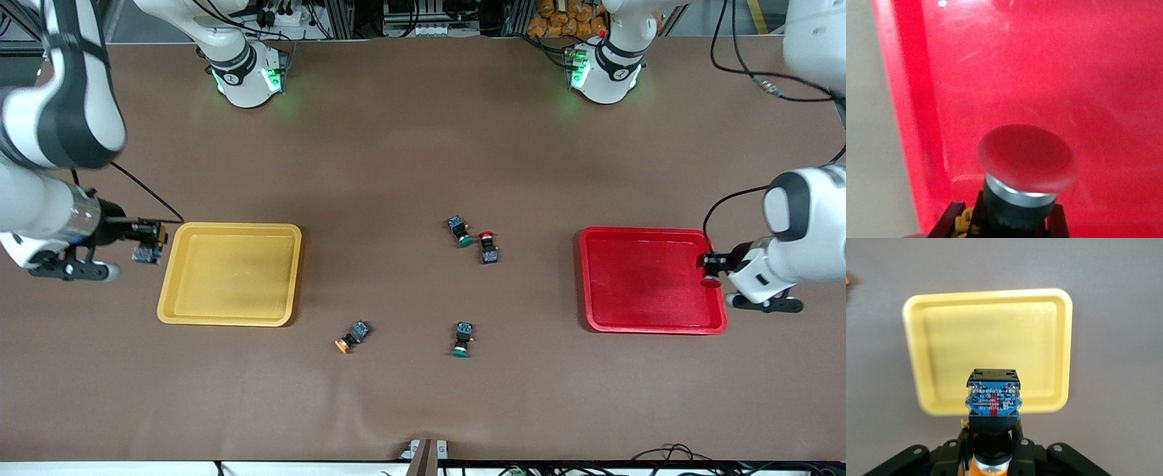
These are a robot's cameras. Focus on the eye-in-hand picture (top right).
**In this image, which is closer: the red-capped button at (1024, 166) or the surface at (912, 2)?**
the red-capped button at (1024, 166)

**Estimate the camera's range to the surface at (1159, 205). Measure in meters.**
0.291 m

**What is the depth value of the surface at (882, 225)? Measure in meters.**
0.325 m

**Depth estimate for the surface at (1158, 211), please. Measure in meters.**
0.293 m

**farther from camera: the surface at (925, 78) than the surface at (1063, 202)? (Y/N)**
N

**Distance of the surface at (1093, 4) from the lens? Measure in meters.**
0.230 m

